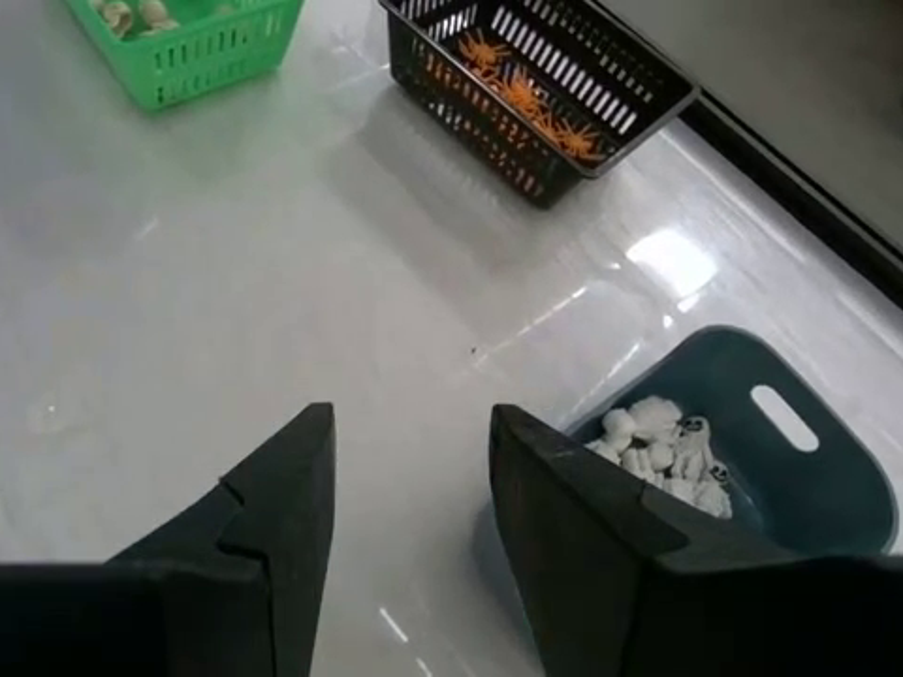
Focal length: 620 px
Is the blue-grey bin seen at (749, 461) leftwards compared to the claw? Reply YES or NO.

NO.

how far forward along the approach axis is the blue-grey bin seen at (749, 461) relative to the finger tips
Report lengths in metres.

Roughly 0.144 metres.

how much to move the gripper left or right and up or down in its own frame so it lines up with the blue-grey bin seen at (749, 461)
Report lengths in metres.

0.163 metres to the right, 0.094 metres down.

